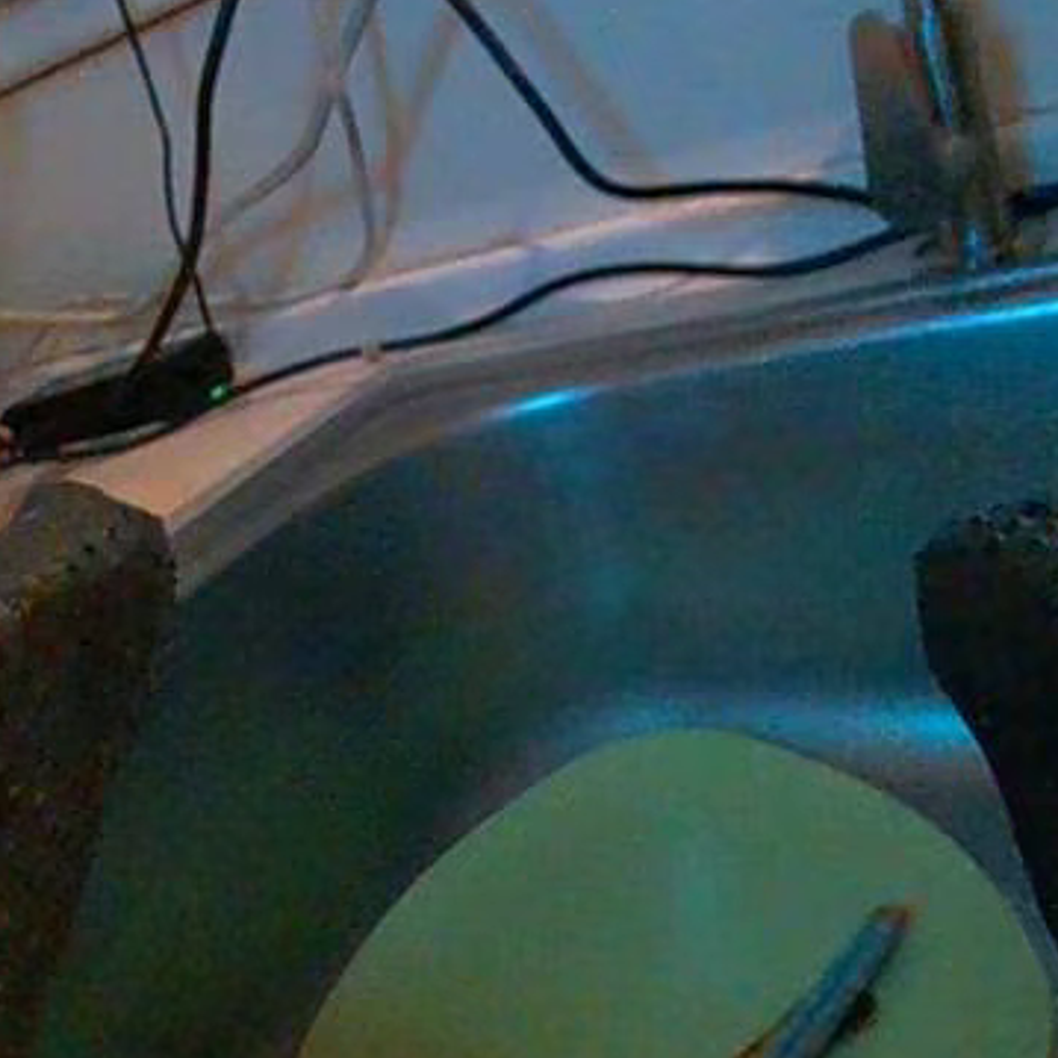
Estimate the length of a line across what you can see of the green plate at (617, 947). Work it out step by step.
True size ≈ 21.6 cm
Edge pixels: (363, 947), (1030, 947)
Apparent size = 1030 − 363 = 667 px
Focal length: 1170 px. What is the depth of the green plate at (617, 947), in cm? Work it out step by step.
Depth = focal length × true size ÷ apparent size = 1170 × 21.6 ÷ 667 = 37.9 cm
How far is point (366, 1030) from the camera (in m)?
0.38
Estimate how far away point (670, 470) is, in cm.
44.2
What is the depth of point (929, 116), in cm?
37.6
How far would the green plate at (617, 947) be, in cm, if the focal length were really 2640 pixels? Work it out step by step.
Depth = focal length × true size ÷ apparent size = 2640 × 21.6 ÷ 667 = 85.5 cm
